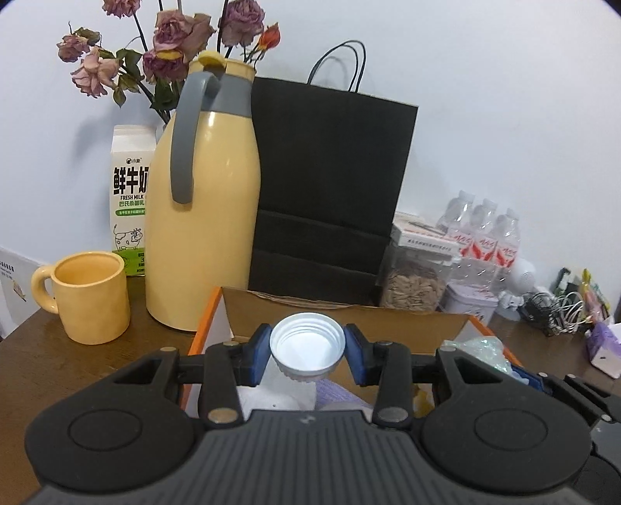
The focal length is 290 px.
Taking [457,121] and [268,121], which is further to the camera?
[457,121]

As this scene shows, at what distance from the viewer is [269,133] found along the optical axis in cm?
38.7

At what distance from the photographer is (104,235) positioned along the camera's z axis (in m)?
0.552

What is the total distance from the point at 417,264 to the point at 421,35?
436mm

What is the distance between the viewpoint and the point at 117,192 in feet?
1.117

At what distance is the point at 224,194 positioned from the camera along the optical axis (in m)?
0.279

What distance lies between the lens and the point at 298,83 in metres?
0.365

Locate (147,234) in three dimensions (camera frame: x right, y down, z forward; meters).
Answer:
(-0.184, -0.028, 0.295)

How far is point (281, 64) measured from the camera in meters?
0.433

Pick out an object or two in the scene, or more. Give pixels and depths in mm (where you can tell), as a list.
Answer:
- yellow thermos jug [206,218]: 277 mm
- white bottle cap [307,350]: 133 mm
- black paper bag [330,187]: 406 mm
- yellow mug [91,297]: 233 mm
- open cardboard box [349,319]

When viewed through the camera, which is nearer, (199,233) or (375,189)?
(199,233)

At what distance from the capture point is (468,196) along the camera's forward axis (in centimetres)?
47.5

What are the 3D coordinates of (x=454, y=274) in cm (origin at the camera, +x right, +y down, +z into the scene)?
(28.0, 2.9, 50.8)

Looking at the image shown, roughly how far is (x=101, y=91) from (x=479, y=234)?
686 mm

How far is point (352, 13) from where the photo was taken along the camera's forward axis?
15.31 inches

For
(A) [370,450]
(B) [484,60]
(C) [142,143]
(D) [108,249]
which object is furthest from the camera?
(D) [108,249]

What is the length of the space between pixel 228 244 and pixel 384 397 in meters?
0.264

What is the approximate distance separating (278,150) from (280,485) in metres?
0.408
